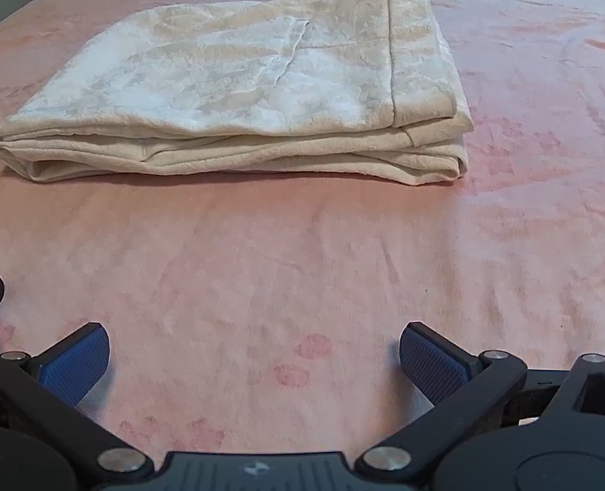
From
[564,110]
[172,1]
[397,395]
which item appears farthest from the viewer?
[172,1]

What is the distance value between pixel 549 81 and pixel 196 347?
1.035 ft

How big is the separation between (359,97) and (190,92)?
98 millimetres

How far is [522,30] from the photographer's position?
0.37 metres

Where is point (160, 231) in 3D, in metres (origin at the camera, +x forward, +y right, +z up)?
(0.209, -0.067, 0.006)

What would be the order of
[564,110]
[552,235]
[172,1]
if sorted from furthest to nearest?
[172,1] → [564,110] → [552,235]

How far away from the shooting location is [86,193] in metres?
0.23

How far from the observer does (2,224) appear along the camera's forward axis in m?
0.22

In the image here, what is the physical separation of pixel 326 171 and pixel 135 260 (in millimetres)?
107

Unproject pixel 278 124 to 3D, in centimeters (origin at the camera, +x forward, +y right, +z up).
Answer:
(22.2, -1.2, 6.0)

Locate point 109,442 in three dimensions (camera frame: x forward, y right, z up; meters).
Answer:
(0.061, -0.029, -0.031)

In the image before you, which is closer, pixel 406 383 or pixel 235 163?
pixel 406 383

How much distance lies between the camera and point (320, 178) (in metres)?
0.23

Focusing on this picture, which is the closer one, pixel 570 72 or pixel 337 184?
pixel 337 184

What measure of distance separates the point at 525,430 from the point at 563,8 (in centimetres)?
56.2

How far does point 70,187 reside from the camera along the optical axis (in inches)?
9.32

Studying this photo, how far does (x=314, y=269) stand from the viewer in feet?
0.62

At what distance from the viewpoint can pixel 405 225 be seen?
206mm

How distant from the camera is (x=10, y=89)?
0.34 meters

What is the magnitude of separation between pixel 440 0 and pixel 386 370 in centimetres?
43.0

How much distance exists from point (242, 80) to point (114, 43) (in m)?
0.12

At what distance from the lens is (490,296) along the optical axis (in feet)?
0.58

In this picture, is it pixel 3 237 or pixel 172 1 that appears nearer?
pixel 3 237
